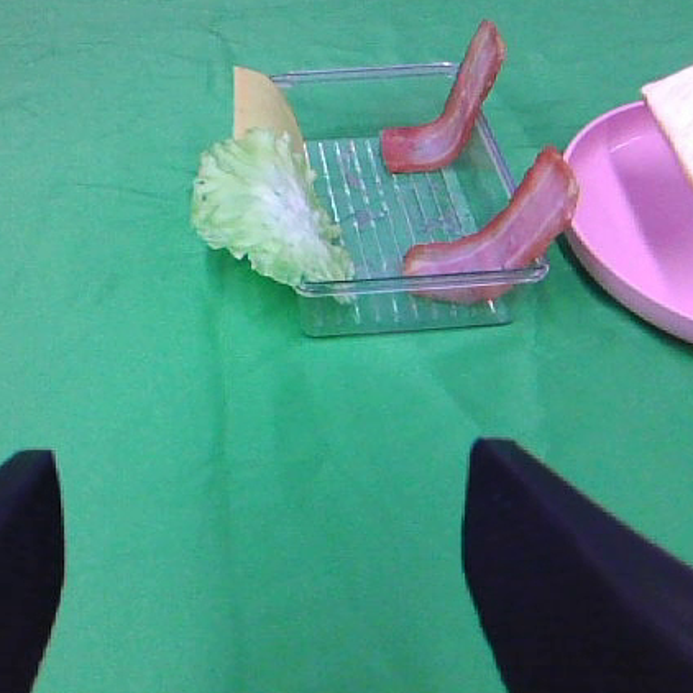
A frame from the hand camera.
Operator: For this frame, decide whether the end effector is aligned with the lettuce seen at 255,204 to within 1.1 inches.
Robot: Nope.
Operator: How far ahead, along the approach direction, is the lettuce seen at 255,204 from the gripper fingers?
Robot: 323 millimeters.
